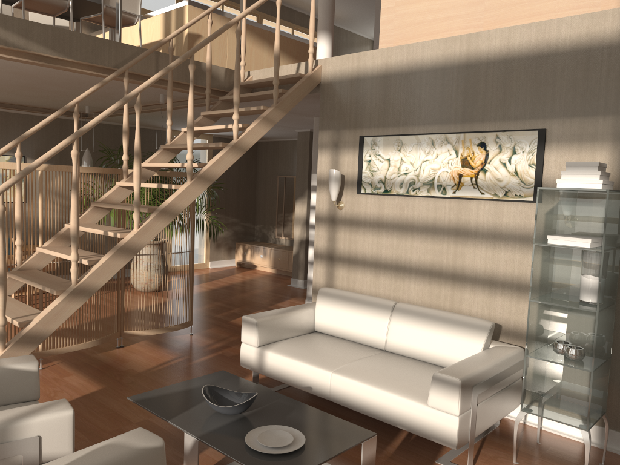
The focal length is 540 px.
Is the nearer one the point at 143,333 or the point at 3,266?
the point at 3,266

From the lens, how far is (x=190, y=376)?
429cm

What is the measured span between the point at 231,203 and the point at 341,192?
5.57 meters

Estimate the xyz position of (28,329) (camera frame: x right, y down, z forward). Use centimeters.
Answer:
(-167, 57, 317)

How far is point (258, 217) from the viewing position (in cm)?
1042

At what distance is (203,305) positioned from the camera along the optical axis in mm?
6790

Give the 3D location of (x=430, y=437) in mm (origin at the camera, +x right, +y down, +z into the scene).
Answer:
(662, 1124, 2945)

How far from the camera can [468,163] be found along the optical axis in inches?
154

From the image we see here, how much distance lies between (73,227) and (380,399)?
7.02 ft

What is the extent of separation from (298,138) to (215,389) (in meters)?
5.63

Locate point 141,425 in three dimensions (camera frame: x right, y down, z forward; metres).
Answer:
(-1.06, 1.22, 3.40)

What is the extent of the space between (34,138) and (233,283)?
3.47m

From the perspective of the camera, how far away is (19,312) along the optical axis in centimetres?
343

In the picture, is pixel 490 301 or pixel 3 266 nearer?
pixel 3 266

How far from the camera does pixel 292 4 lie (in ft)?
34.6

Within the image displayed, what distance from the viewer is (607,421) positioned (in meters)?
3.10

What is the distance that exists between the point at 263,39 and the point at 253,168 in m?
3.58

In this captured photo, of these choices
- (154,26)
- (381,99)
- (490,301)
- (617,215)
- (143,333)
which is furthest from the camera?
(154,26)

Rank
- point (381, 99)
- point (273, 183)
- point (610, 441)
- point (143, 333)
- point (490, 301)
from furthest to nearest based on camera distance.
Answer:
point (273, 183), point (143, 333), point (381, 99), point (490, 301), point (610, 441)

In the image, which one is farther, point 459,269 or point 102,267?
point 459,269

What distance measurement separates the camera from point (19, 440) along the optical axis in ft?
7.00

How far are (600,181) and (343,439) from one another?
188cm

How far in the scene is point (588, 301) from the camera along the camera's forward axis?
297 centimetres
